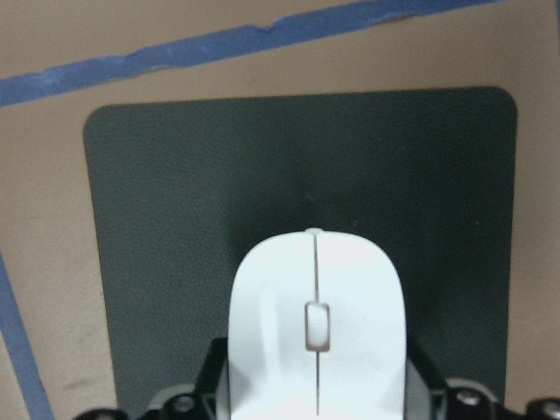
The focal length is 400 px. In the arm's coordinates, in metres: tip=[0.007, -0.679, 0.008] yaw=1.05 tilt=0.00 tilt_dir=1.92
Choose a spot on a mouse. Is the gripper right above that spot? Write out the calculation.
Mouse: pixel (318, 324)
Spot straight below the gripper: (312, 359)
Offset right in the image: about 0.001 m
Offset up in the image: about 0.025 m
Image right, in the arm's axes = (cos(yaw), sin(yaw)) = (cos(1.05), sin(1.05)) = (0.498, 0.867)
Image up, in the arm's axes = (-sin(yaw), cos(yaw)) = (-0.867, 0.498)
Move = offset right * image right + offset up * image up = 0.001 * (0.498, 0.867) + 0.025 * (-0.867, 0.498) = (-0.021, 0.013) m
Goal = tip + move = (0.007, -0.679) + (-0.021, 0.013) = (-0.014, -0.666) m
Distance to move = sqrt((-0.021)^2 + 0.013^2) = 0.025 m
Lined up (within 0.02 m)? 0.025 >= 0.02, so no
